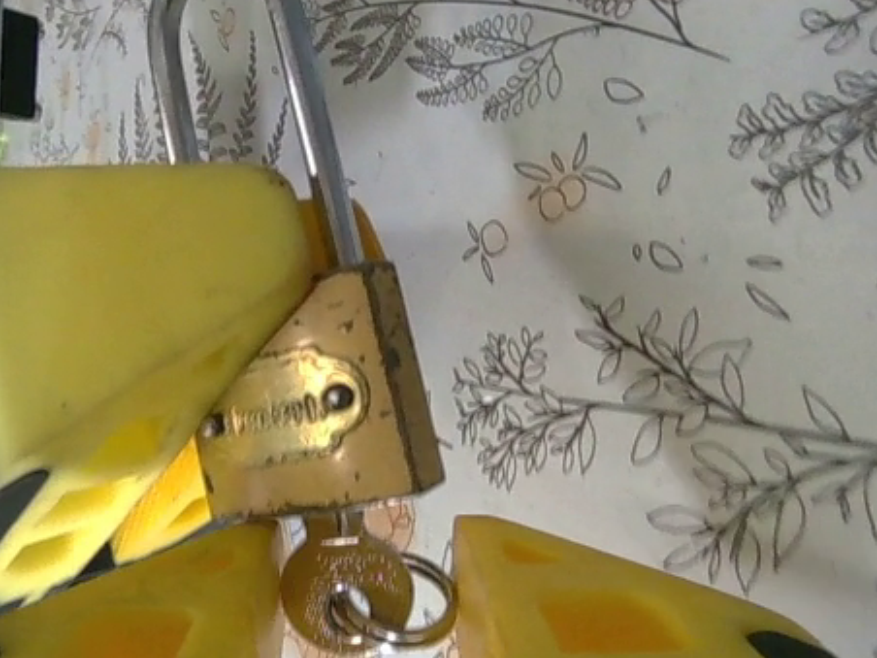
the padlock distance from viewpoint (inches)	3
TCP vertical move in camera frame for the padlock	up
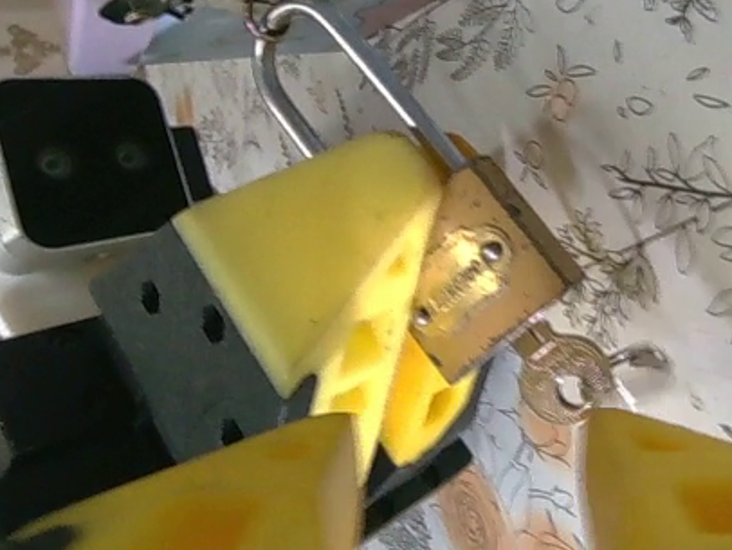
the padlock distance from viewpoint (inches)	4
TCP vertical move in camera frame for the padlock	up
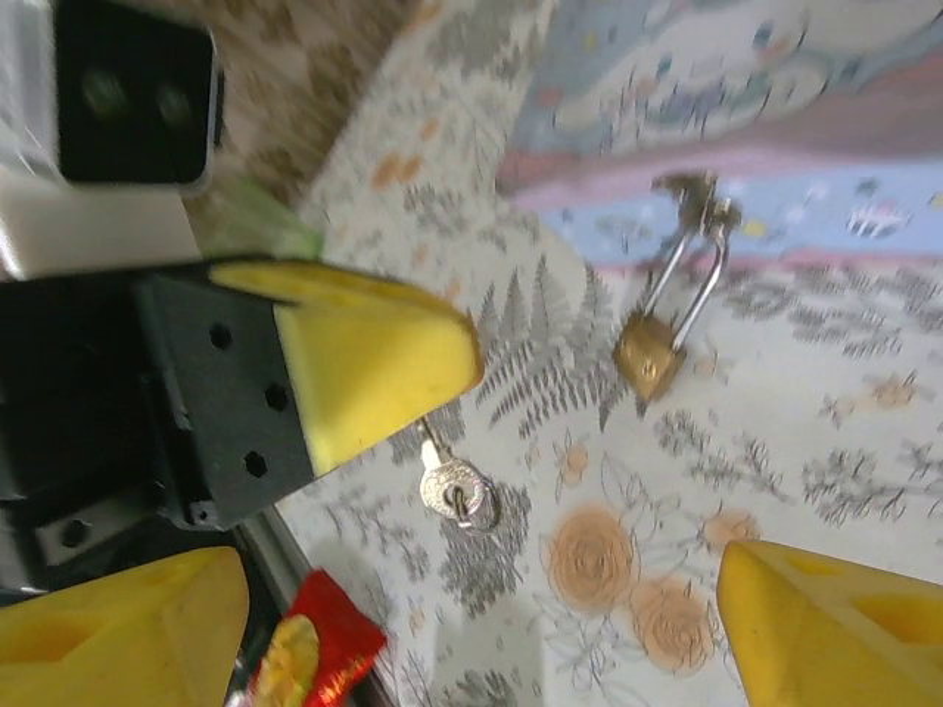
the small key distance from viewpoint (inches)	12
